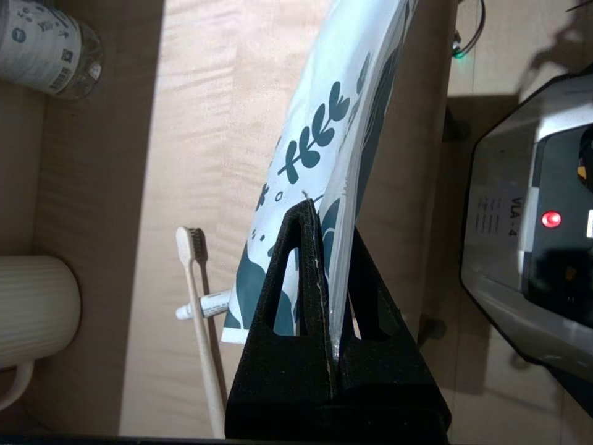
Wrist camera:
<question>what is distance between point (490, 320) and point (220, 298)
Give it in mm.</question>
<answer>541</answer>
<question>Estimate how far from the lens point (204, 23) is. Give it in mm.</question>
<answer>298</answer>
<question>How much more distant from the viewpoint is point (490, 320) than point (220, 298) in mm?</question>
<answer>390</answer>
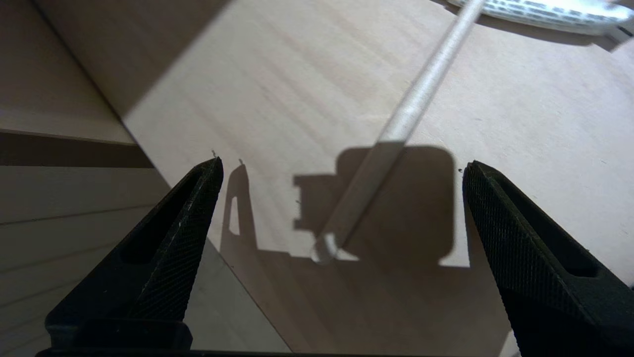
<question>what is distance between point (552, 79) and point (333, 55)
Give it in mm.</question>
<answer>79</answer>
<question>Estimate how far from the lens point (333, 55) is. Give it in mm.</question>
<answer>128</answer>
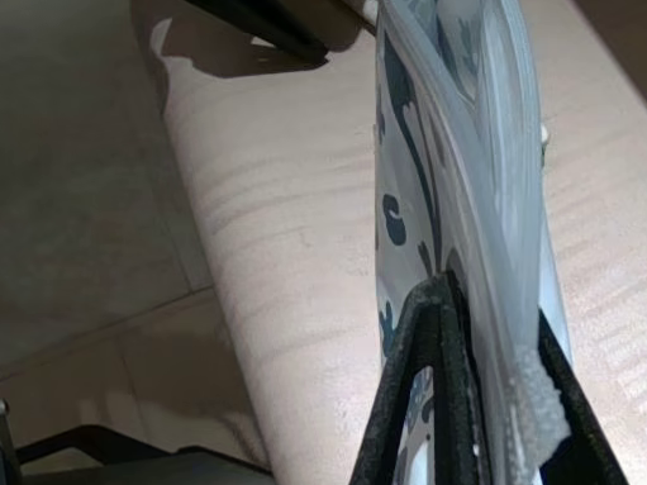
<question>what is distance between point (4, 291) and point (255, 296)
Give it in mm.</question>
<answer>1022</answer>
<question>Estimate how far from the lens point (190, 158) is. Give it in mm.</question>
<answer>388</answer>
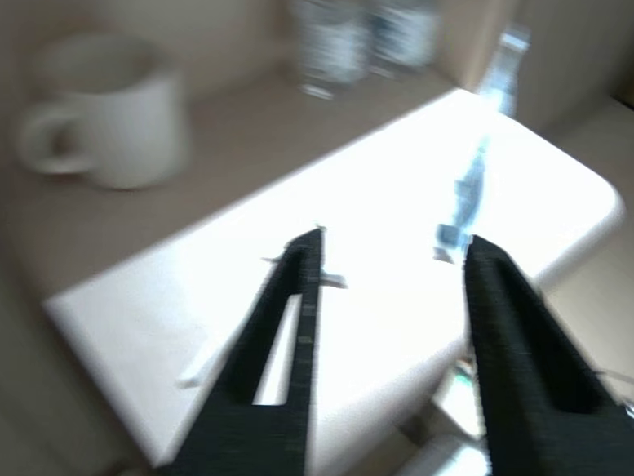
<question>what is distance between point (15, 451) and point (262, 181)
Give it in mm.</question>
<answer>634</answer>
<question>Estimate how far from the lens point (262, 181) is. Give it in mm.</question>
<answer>464</answer>
